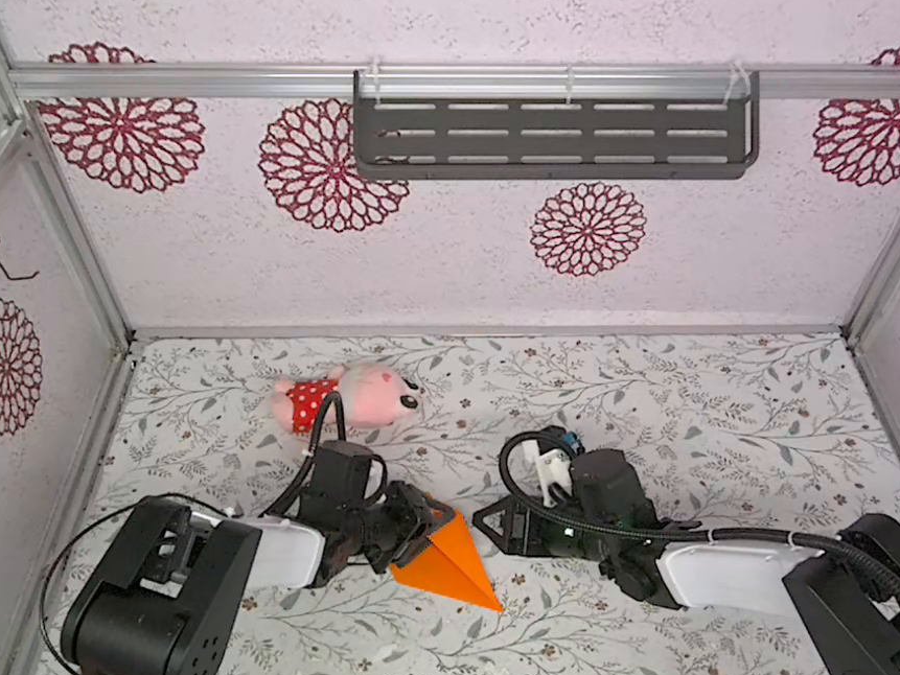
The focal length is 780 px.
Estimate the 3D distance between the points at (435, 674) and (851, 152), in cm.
87.3
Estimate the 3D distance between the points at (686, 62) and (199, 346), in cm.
80.7
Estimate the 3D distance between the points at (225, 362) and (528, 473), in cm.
50.2
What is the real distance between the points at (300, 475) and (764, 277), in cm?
81.1
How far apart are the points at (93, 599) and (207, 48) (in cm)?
69.6
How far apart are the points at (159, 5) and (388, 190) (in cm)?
35.5
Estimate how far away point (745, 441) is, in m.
1.106
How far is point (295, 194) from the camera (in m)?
1.095
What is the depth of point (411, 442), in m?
1.107
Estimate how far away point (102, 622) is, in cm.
51.4
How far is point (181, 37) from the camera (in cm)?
92.2
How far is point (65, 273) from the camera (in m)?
1.133
